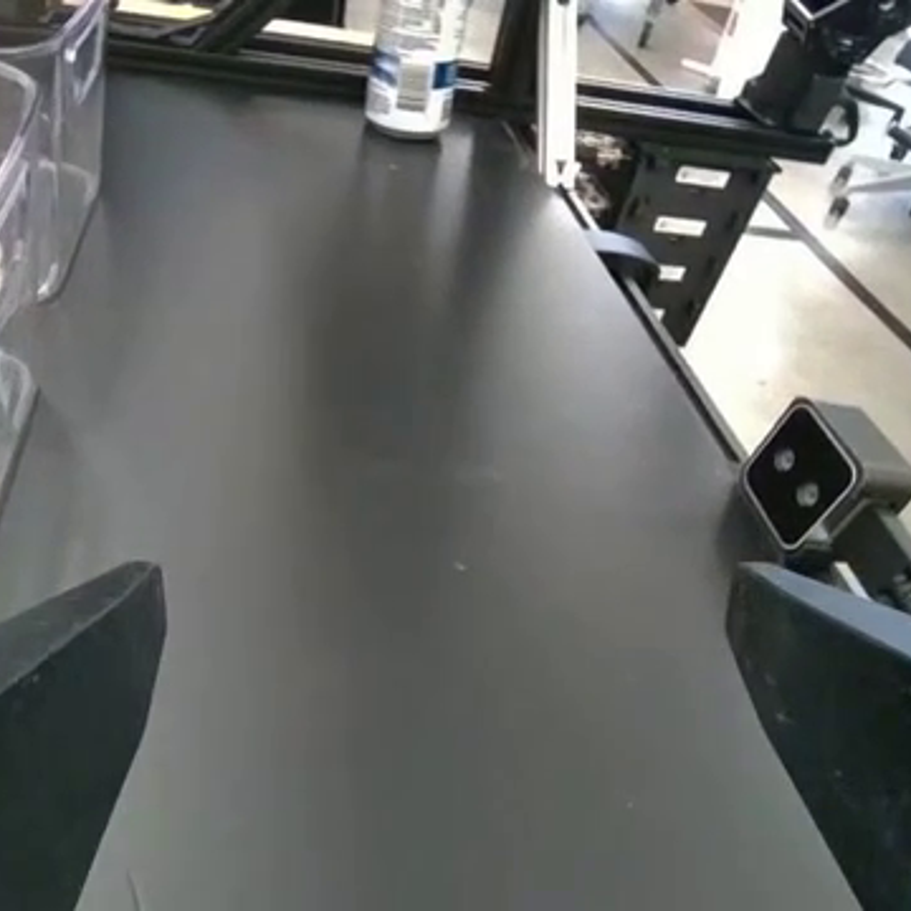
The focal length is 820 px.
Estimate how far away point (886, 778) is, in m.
0.079
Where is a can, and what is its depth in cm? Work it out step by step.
Position in the image: (403, 77)
Endpoints: (372, 58), (456, 73)
Apparent span = √((456 − 372)² + (73 − 58)²) = 85 px
Physical span ≈ 5.7 cm
Depth = focal length × physical span / apparent span = 820 × 5.7 / 85 = 55.0 cm
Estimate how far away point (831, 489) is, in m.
0.289
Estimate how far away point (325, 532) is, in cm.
28.6
